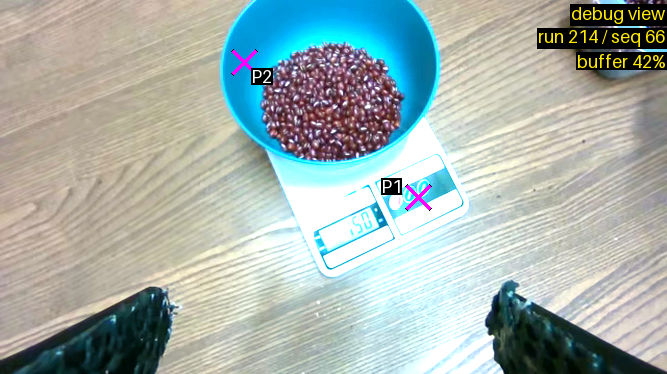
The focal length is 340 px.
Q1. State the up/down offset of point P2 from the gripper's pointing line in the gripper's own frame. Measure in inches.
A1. From the hand camera's perspective, point P2 is offset from the gripper centerline by 1.6 inches up.

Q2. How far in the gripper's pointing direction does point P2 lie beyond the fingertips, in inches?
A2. Ignoring sideways offset, point P2 is ahead of the fingertips along the tool axis by 9.2 inches.

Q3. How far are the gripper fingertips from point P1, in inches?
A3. The straight-line distance between the gripper tips and point P1 is 9.3 inches.

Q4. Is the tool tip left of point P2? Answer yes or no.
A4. No.

